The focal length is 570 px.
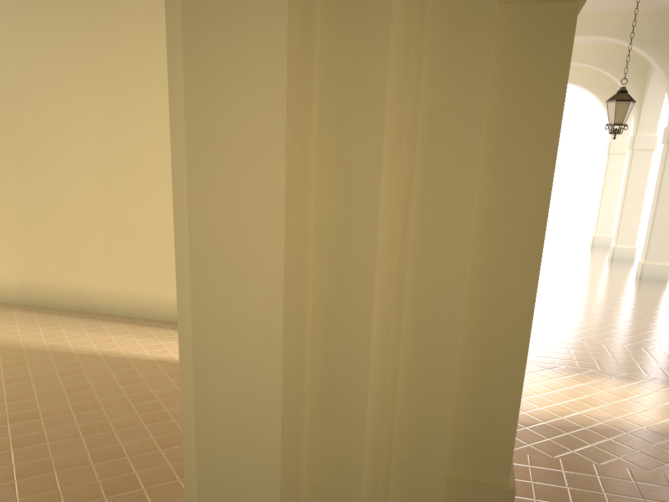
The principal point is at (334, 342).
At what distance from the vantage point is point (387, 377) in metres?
2.92

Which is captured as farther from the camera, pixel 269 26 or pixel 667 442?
pixel 667 442

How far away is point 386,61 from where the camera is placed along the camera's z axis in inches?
78.8

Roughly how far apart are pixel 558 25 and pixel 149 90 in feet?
23.0

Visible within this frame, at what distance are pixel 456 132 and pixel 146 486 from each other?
3692 millimetres

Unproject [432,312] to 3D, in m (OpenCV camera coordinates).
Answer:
(0.51, -0.16, 2.98)

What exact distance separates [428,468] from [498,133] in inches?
83.0

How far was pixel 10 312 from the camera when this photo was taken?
980 cm

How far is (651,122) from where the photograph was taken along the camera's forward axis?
59.7ft

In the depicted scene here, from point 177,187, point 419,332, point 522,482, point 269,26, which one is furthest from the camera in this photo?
point 522,482

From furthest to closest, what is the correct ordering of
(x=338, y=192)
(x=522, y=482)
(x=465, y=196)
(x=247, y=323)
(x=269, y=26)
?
(x=522, y=482) → (x=465, y=196) → (x=338, y=192) → (x=247, y=323) → (x=269, y=26)

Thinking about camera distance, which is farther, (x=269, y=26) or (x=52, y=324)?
(x=52, y=324)

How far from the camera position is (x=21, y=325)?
9077mm

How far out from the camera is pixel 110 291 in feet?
32.2

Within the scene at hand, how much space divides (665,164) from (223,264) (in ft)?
54.5

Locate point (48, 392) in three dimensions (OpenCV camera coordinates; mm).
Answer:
(-3290, 576, 6571)

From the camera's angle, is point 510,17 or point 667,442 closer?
point 510,17

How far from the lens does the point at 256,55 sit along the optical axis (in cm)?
176

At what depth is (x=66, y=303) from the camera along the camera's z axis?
10.1 m

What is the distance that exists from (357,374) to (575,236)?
88.3ft

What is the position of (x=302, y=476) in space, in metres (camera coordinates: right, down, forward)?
(-0.14, 0.59, 2.49)

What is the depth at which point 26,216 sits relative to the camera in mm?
9812

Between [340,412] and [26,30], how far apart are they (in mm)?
9568
